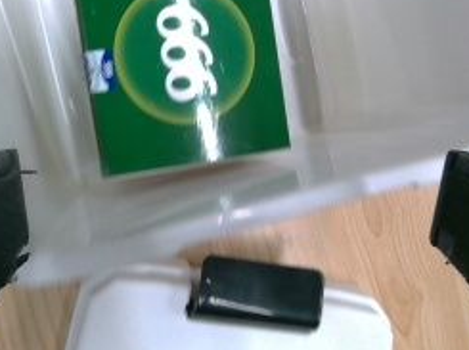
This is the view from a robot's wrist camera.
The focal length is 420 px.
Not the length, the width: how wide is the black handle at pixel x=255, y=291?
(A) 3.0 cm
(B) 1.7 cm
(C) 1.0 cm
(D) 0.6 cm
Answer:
A
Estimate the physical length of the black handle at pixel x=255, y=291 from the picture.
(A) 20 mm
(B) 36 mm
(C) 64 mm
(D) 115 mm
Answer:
C
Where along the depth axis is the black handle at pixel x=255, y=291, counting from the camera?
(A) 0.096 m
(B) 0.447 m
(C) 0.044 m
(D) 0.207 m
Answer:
D
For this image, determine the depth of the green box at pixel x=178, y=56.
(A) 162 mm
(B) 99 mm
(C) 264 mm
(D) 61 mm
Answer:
A
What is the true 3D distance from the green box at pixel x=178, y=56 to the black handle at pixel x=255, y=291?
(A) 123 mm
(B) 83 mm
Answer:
A
